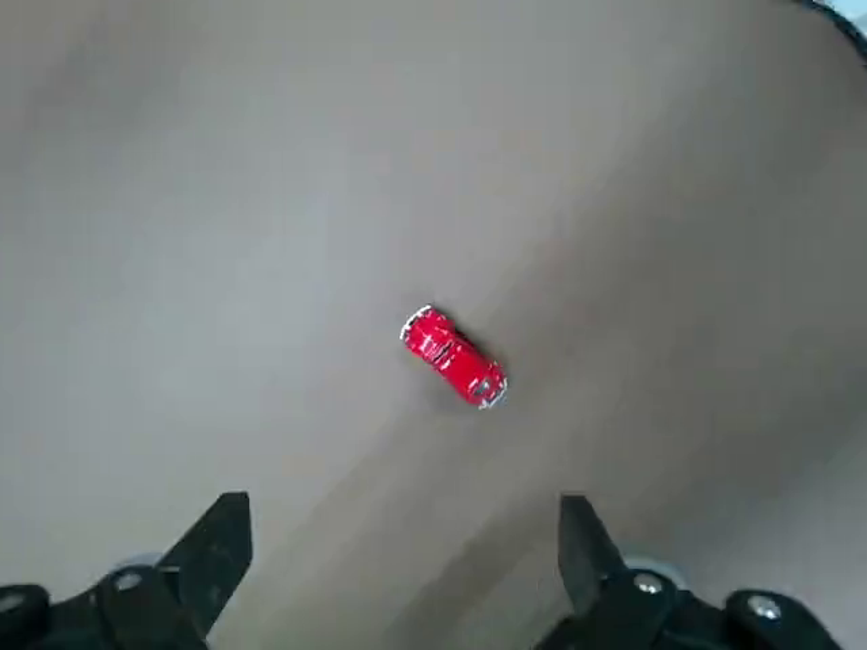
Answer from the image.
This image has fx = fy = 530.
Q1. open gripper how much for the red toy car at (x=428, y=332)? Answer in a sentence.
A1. Side to side, the width of the red toy car at (x=428, y=332) is about 40 millimetres.

